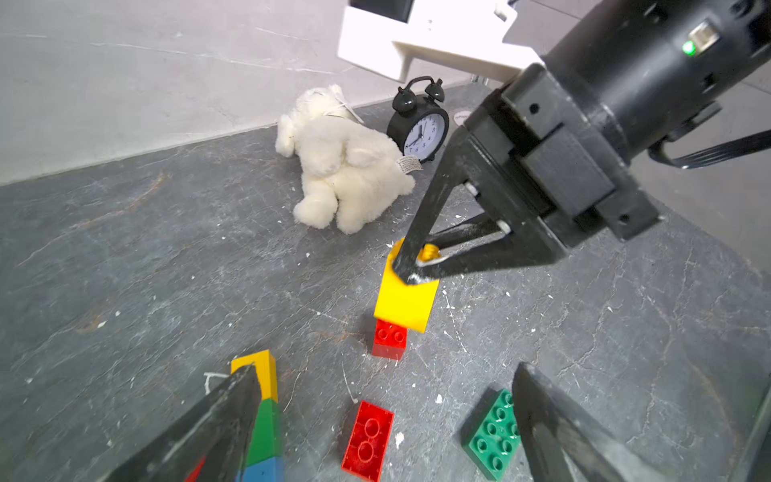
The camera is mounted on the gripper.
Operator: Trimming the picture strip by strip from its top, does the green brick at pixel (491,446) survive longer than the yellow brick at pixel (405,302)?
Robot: yes
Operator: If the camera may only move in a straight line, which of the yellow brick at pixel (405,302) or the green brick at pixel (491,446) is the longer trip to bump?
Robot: the green brick
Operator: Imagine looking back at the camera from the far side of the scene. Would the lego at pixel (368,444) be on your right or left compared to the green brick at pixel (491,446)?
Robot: right
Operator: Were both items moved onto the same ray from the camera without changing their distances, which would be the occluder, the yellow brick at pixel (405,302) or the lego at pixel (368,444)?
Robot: the yellow brick
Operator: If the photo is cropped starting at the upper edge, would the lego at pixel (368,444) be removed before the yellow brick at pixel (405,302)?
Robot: no
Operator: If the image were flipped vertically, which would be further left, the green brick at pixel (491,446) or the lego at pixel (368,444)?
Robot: the lego
